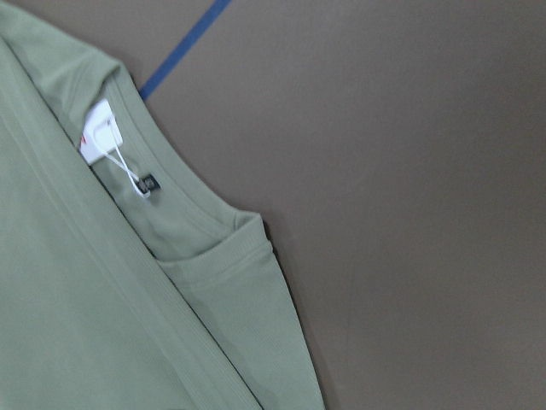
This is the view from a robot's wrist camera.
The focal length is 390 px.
Question: how far away is point x=420, y=85 from the camera in this shot
Tell me briefly.
Answer: In this image, the depth of point x=420, y=85 is roughly 23.7 centimeters.

Question: How far apart are point x=74, y=176 and point x=520, y=39 in real space, point to point? Tell me briefly.
Answer: As the crow flies, point x=74, y=176 to point x=520, y=39 is 31.8 centimeters.

Question: What's the camera's distance to point x=373, y=196? Tell me briefly.
Answer: The camera sees point x=373, y=196 at a depth of 24.6 centimeters.

Question: What's the range from the camera to point x=382, y=67? Tell me briefly.
Answer: In this image, the depth of point x=382, y=67 is roughly 24.3 centimeters.

